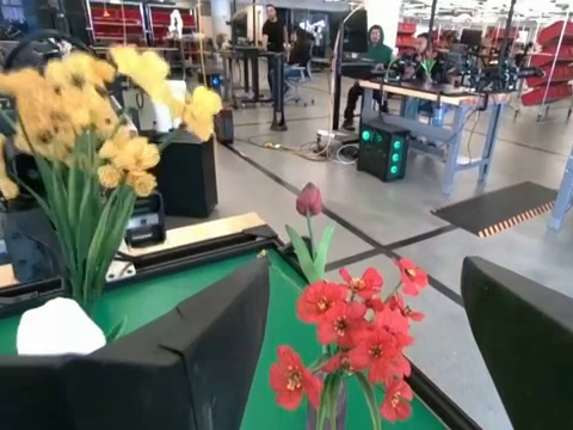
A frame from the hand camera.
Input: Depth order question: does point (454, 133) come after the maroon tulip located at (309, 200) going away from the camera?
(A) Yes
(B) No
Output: A
